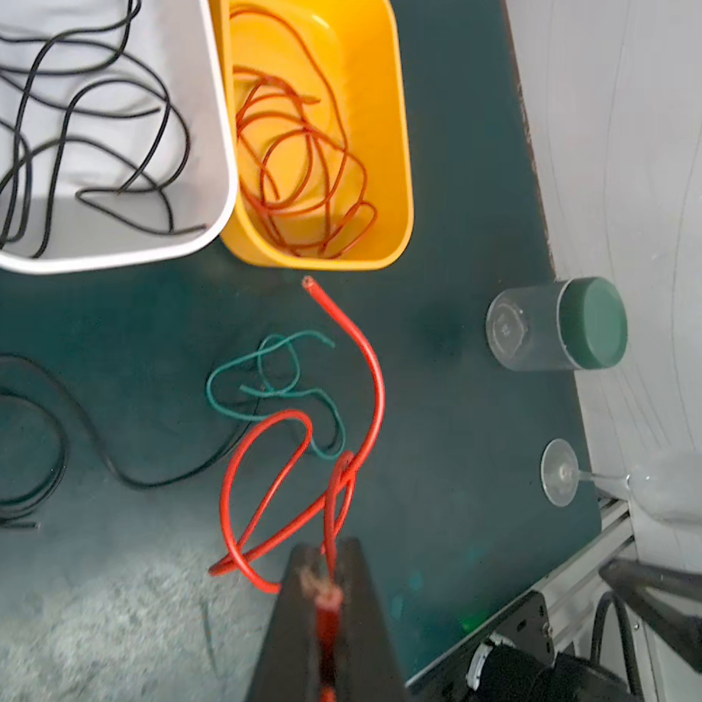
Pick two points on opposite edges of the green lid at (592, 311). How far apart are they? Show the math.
Physical size ≈ 7.8 cm
Endpoints: (591, 277), (596, 368)
Apparent size = √((596 − 591)² + (368 − 277)²) = 91 px
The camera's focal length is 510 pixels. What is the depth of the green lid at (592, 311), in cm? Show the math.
Depth = focal length × physical size / apparent size = 510 × 7.8 / 91 = 43.7 cm
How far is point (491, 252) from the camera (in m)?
0.576
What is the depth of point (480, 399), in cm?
53.5
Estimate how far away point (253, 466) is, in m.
0.387
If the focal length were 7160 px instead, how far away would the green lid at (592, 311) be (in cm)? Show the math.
Depth = focal length × physical size / apparent size = 7160 × 7.8 / 91 = 613.7 cm
